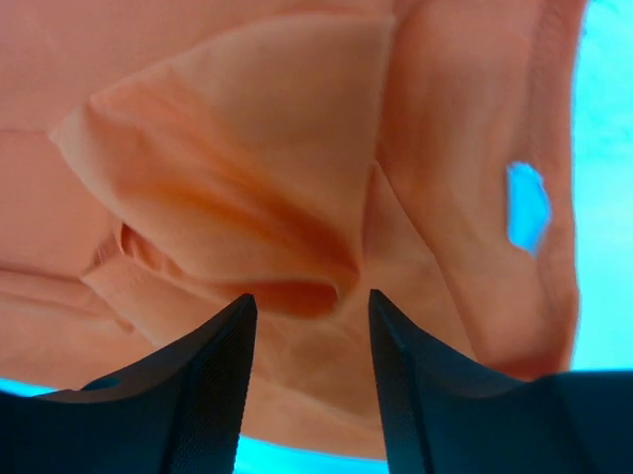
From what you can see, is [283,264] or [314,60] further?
[283,264]

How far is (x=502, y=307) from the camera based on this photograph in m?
0.159

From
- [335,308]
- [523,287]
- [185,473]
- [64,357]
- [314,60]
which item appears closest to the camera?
[185,473]

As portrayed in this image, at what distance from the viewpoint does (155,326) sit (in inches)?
7.90

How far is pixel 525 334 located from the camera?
16.0 cm

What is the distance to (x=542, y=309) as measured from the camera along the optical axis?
15.3cm

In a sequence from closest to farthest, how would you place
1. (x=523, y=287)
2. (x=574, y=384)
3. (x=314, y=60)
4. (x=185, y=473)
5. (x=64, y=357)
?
(x=574, y=384), (x=185, y=473), (x=314, y=60), (x=523, y=287), (x=64, y=357)

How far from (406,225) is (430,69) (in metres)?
0.055

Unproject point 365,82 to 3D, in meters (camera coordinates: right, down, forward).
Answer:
(0.015, -0.048, 0.132)

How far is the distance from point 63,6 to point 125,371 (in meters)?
0.161

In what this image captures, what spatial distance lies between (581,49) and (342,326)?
13.2cm

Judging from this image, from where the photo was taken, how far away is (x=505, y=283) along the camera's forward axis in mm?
155

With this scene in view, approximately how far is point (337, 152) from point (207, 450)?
0.099m

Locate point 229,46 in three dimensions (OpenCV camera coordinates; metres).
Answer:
(-0.027, -0.059, 0.133)

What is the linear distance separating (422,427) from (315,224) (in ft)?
0.338

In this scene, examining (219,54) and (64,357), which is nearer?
(219,54)

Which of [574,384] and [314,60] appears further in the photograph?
[314,60]

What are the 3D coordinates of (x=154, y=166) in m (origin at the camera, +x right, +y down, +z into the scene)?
(-0.065, -0.028, 0.171)

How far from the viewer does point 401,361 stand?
8.6 centimetres

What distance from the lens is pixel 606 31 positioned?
0.118 meters

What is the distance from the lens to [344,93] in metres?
0.134

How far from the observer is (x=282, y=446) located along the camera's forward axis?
0.232 m

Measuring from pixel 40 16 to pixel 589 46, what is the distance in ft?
0.672
